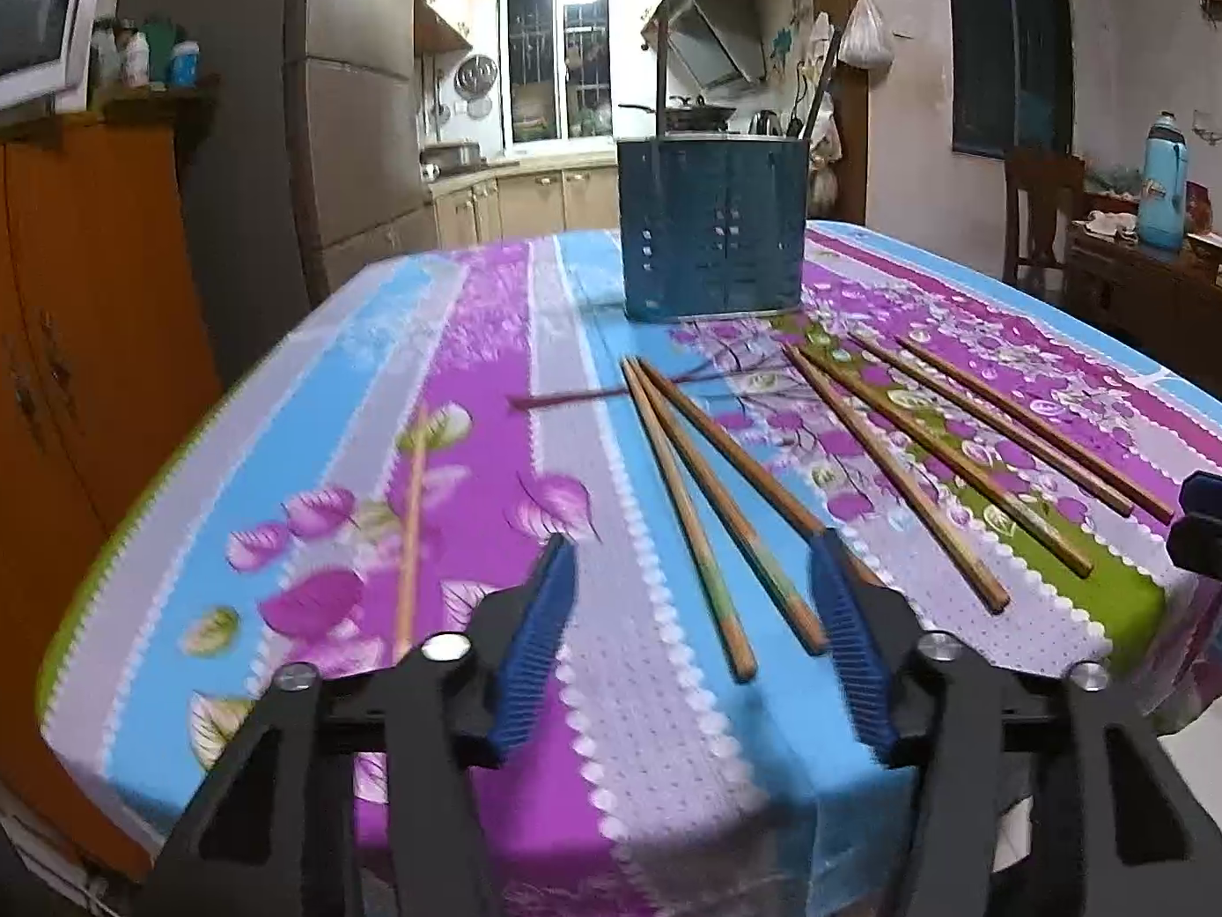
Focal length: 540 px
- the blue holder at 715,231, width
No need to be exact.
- 144 mm
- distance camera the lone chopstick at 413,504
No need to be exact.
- 220 mm
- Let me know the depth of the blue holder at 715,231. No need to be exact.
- 389 mm
